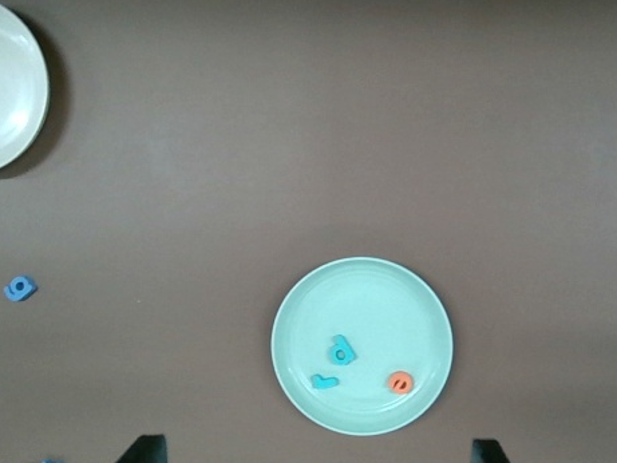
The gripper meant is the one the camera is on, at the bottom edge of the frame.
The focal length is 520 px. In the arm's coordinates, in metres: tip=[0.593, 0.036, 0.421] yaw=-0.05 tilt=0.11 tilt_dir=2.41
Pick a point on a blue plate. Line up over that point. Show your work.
Blue plate: at (368, 300)
Spot straight below the gripper: (376, 296)
Gap right in the picture ≈ -0.010 m
Gap up in the picture ≈ -0.003 m
Picture right, in the arm's axes = (cos(yaw), sin(yaw)) = (cos(-0.05), sin(-0.05)) = (0.999, -0.050)
Picture up, in the arm's axes = (-sin(yaw), cos(yaw)) = (0.050, 0.999)
Move = gap right × picture right + gap up × picture up = -0.010 × (0.999, -0.050) + (-0.003) × (0.050, 0.999) = (-0.010, -0.002) m
Goal = tip + move = (0.593, 0.036) + (-0.010, -0.002) = (0.583, 0.034) m
Distance to move = √((-0.010)² + (-0.002)²) = 0.010 m
Lined up before moving (within 0.02 m)? 0.010 < 0.02, so yes
